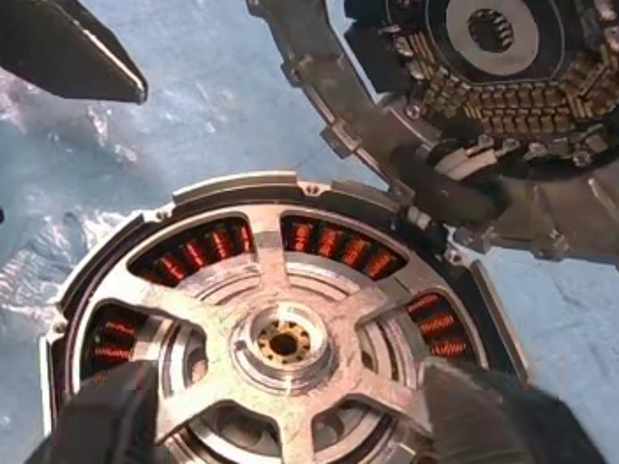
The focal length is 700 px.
Prompt: Need depth of the spoked rotor at (286, 343) from the camera. (Unit: mm) Just the number.
Response: 139

Prompt: Tell me the distance between the camera and the spot at pixel (196, 223). (Unit: mm) Just the number.
Response: 155

Prompt: How much distance separates the camera from the spot at pixel (392, 261) (mm)? Just the number.
Response: 155

Prompt: Check whether the distance from the camera to the spot at pixel (29, 163) exceeds 130mm.
Response: yes

Prompt: How do the spot at pixel (177, 11) and the spot at pixel (237, 172) compare, which is closer to the camera?
Response: spot at pixel (237, 172)

Prompt: What distance separates the spot at pixel (434, 302) from the camera (mm)? Just the number.
Response: 148

Prompt: What's the z-distance of the spot at pixel (618, 216) from the camera (mm)? Just the number.
Response: 119

